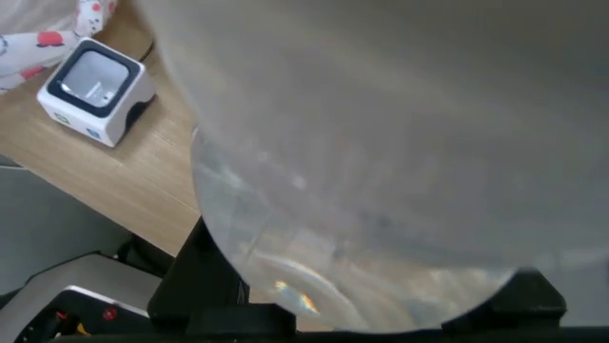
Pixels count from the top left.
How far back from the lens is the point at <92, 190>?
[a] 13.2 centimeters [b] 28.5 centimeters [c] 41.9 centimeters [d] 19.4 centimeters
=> c
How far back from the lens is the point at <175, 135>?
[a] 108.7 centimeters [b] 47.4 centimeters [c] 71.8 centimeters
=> b
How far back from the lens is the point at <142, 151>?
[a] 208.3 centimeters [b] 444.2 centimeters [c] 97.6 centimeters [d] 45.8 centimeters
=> d
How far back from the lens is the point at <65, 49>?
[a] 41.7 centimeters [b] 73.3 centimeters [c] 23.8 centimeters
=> a
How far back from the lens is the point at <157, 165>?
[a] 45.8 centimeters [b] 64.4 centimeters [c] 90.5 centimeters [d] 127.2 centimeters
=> a
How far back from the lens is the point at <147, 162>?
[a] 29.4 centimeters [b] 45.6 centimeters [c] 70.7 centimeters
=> b
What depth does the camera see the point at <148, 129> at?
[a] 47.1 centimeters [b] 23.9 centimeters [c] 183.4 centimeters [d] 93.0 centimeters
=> a
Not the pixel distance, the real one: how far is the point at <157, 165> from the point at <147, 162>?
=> 1.4 centimeters
